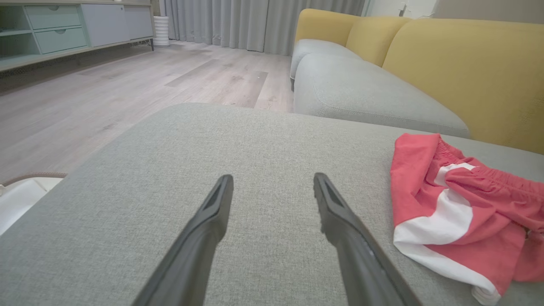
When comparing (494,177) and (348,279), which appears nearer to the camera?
(348,279)

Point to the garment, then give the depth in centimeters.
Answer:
(468, 204), 21.6 centimeters

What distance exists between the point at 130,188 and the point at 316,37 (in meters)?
2.924

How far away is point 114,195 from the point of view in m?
0.228

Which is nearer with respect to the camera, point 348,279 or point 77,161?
point 348,279

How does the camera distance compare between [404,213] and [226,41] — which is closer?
[404,213]

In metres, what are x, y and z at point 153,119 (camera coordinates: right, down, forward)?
(-0.225, -0.082, 0.393)

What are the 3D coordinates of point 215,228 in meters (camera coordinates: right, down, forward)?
(-0.021, 0.025, 0.078)

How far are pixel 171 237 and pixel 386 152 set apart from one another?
0.336 meters

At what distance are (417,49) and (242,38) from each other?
3022 mm

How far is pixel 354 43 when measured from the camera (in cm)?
217.0

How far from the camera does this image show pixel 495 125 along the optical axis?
25.19 inches

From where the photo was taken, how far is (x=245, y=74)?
2.150 metres

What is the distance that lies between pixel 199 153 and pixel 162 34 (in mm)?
3345

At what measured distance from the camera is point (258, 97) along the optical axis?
64.15 inches

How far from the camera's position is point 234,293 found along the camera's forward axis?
166 millimetres

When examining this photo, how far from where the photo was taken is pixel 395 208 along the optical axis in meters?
0.222

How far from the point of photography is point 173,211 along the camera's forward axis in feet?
0.710
